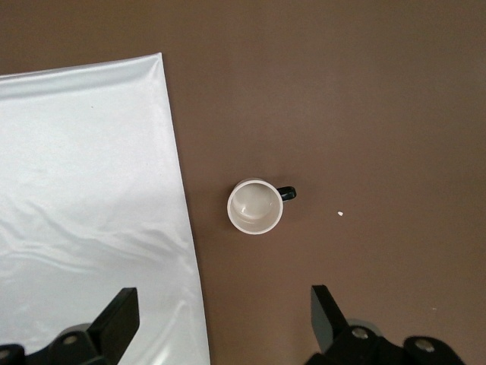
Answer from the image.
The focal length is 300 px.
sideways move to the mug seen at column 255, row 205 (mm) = 36 right
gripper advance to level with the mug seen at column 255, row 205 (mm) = 412
